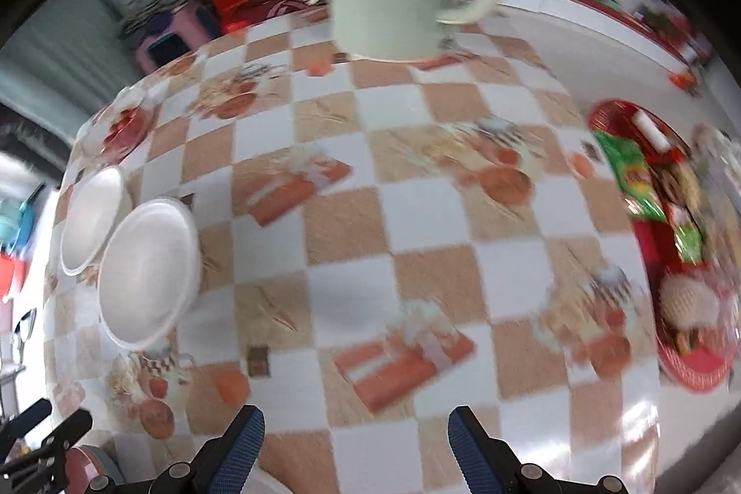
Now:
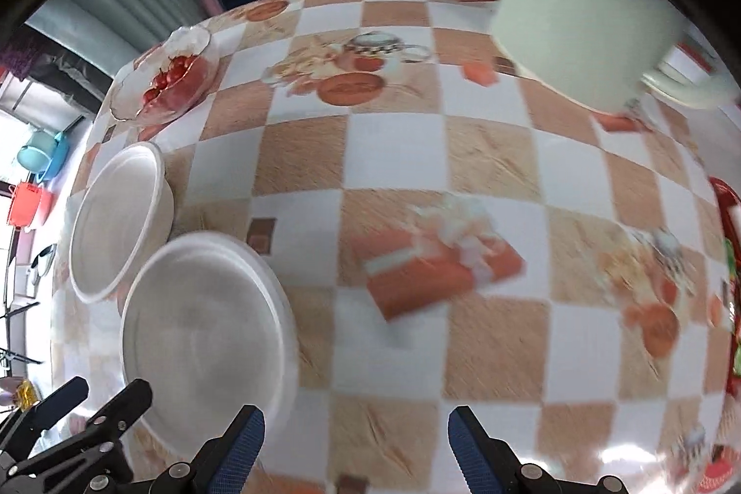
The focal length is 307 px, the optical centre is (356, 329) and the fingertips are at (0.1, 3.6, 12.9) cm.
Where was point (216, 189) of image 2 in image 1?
[158, 188]
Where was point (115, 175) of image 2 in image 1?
[90, 193]
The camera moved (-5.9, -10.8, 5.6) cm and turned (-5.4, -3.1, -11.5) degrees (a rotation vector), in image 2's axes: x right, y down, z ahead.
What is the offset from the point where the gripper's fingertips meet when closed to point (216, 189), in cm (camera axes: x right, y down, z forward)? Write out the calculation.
In image 1: (158, 188)
Lens distortion: too large to triangulate
Estimated depth ~ 18.0 cm
Right of the camera ~ -9.7 cm
Down from the camera ~ -9.7 cm
From the fingertips = (right, down, depth) - fingertips = (-9.7, -9.7, 18.0) - (0.1, 3.6, 12.9) = (-9.8, -13.3, 5.1) cm
Would closing now pinch that exact spot? no
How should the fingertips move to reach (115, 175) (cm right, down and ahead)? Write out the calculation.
In image 1: (90, 193)
Lens distortion: too large to triangulate
Estimated depth ~ 17.2 cm
Right of the camera ~ -20.4 cm
Down from the camera ~ -13.0 cm
From the fingertips = (right, down, depth) - fingertips = (-20.4, -13.0, 17.2) - (0.1, 3.6, 12.9) = (-20.5, -16.6, 4.3) cm
Would closing now pinch that exact spot? no
